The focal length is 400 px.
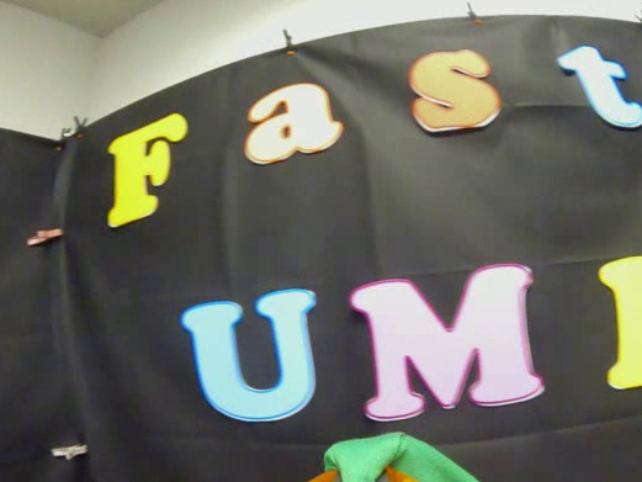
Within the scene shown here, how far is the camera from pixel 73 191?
3.821 ft

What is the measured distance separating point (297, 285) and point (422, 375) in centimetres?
32.3

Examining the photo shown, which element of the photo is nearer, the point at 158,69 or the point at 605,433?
the point at 605,433

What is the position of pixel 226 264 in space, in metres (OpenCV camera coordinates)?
(-0.213, 0.055, 0.887)

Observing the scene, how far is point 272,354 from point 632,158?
0.907 meters

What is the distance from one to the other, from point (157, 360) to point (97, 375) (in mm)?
250

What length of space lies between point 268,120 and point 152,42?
3.199ft

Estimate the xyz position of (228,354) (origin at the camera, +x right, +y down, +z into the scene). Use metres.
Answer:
(-0.207, 0.275, 0.831)

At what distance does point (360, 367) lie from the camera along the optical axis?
73.5 cm

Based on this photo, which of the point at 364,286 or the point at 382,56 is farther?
the point at 382,56

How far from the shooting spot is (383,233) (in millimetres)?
790

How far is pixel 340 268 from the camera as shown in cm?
80.0

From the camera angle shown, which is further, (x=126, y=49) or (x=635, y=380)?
(x=126, y=49)

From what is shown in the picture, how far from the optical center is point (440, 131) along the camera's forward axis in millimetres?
808

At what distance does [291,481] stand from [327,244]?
0.587 metres

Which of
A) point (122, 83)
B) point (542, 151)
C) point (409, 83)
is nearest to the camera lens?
point (542, 151)

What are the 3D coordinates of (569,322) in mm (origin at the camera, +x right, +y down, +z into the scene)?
(458, 159, 629)

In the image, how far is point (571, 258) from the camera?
25.92 inches

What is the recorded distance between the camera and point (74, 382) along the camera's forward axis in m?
0.942

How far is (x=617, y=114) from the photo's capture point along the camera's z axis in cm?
67.9

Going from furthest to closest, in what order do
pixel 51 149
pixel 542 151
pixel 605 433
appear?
pixel 51 149 → pixel 542 151 → pixel 605 433

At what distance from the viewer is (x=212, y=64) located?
116.8cm

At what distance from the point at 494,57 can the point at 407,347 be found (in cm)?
79.0
